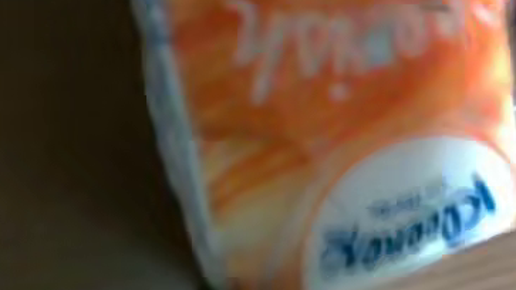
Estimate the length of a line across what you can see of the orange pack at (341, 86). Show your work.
True size ≈ 5.8 cm
Endpoints: (147, 94), (512, 80)
Apparent size = √((512 - 147)² + (94 - 80)²) = 365 px
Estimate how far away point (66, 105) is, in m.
0.077
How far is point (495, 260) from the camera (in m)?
0.115
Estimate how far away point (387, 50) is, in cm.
6.7
